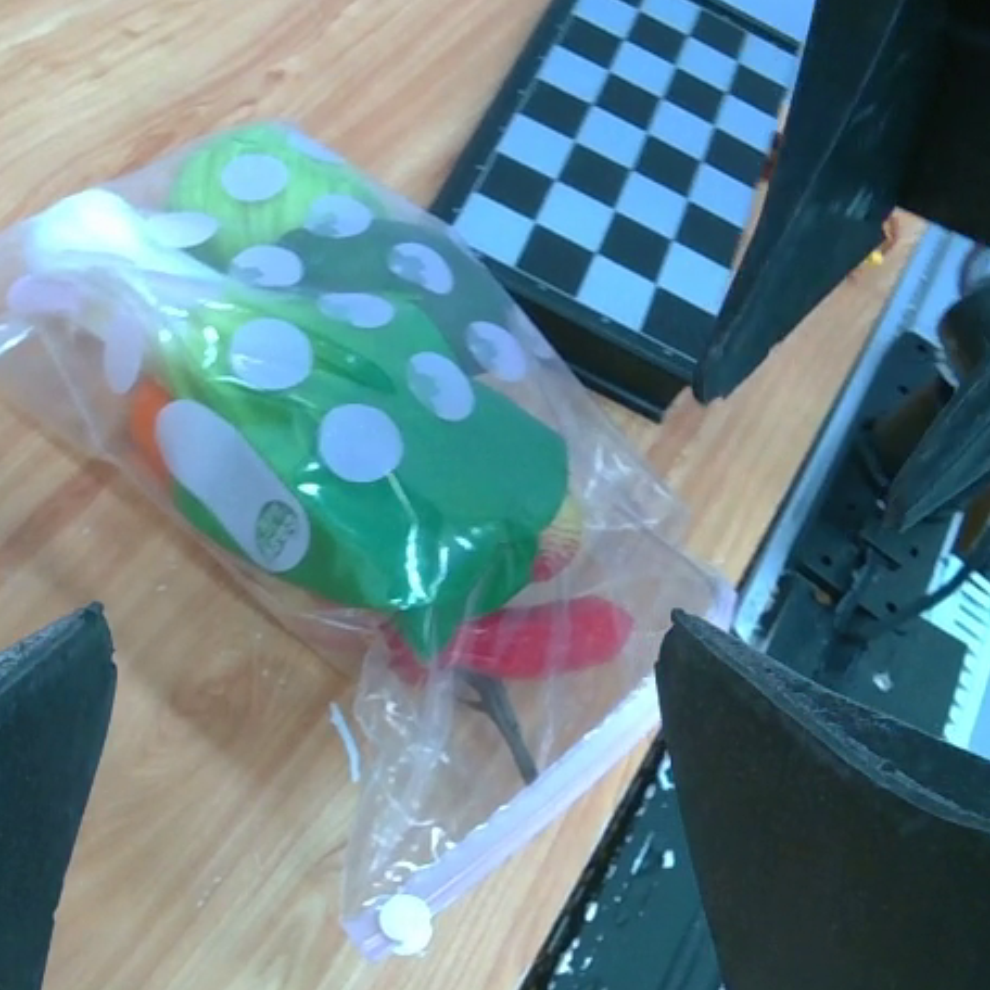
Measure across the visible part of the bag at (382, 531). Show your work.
Physical span ≈ 29.2 cm
Edge pixels: (133, 174), (572, 802)
Apparent span = √((572 - 133)² + (802 - 174)²) = 766 px
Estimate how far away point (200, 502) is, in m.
0.302
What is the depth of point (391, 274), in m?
0.334
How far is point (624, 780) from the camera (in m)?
0.409
